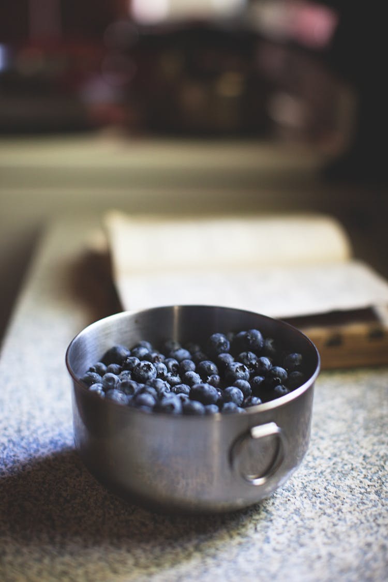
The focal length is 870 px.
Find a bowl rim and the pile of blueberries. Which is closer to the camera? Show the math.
Bowl rim: pixel (196, 417), depth ≈ 45.9 cm
Pile of blueberries: pixel (197, 375), depth ≈ 53.6 cm
Compare the depths: 45.9 < 53.6
Closer to the camera: bowl rim
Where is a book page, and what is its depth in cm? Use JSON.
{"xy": [223, 241], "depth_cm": 83.5}
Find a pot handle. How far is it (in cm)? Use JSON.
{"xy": [257, 435], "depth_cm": 46.0}
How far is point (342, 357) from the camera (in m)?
0.68
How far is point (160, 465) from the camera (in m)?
0.47
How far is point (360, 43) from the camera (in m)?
1.13
